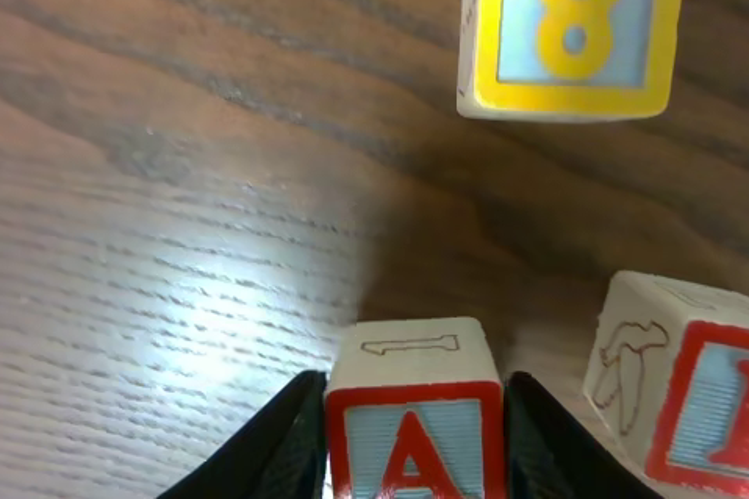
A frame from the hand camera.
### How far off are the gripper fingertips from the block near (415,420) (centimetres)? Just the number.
1.4

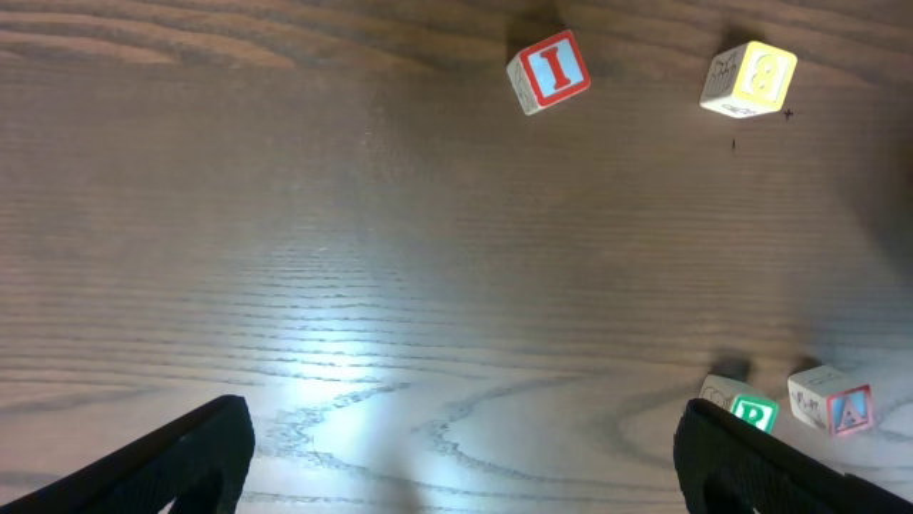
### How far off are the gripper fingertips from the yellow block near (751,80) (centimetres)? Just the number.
24.8

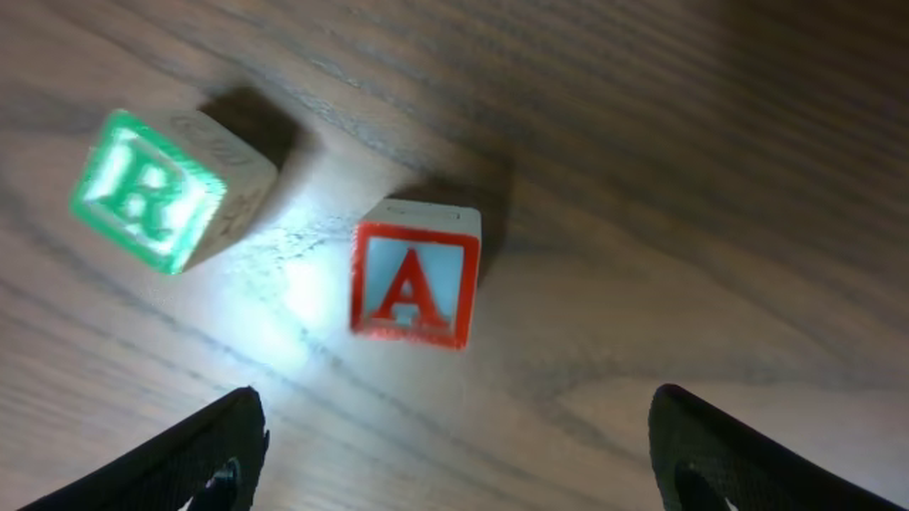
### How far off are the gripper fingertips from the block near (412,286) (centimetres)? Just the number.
3.0

